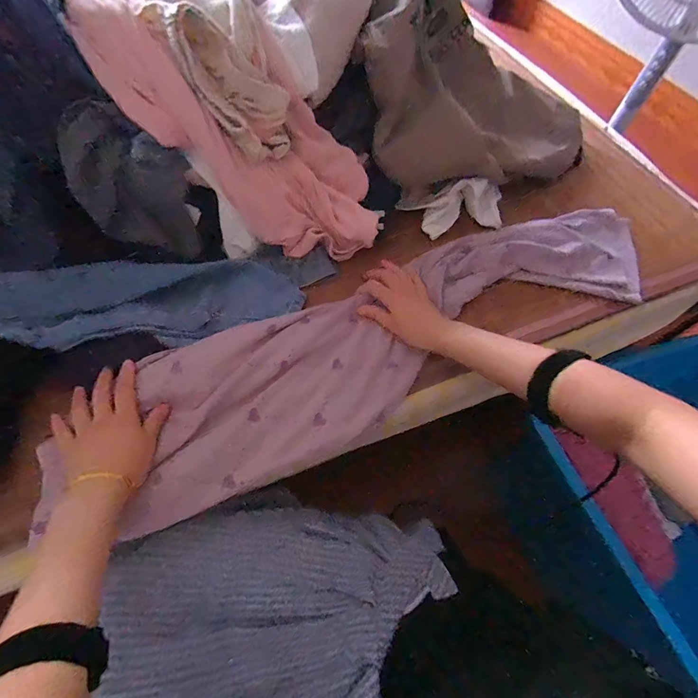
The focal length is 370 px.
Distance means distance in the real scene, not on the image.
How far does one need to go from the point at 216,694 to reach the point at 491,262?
604 millimetres

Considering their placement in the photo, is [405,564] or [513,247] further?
[513,247]

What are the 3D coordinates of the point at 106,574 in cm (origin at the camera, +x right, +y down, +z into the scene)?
(-23.3, 21.6, 35.8)

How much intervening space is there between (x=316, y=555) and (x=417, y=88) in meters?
0.65

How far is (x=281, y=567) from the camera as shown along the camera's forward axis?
0.42m

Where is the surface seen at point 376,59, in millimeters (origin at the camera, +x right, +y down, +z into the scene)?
(37, -397, 512)

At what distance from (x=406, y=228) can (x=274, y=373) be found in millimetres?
330

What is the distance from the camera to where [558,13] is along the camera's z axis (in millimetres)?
1776

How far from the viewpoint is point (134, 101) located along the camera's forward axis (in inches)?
16.96

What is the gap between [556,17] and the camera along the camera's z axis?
179.4 cm

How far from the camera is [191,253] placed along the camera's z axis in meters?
0.52

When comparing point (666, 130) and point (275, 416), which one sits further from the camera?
point (666, 130)

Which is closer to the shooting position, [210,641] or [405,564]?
[210,641]

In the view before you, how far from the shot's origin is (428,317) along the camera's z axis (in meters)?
0.48

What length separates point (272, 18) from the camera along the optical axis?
472 mm

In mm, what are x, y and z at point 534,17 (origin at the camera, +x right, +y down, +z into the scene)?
(934, -1670, 1881)

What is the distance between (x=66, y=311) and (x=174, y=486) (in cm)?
25.9

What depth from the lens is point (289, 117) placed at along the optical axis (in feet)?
1.54

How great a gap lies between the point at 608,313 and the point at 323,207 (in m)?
0.44

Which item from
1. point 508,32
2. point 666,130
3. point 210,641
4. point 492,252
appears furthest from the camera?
point 508,32

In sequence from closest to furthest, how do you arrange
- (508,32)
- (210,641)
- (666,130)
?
(210,641) < (666,130) < (508,32)

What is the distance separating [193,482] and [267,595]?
0.15 m

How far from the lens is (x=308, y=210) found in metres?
0.52
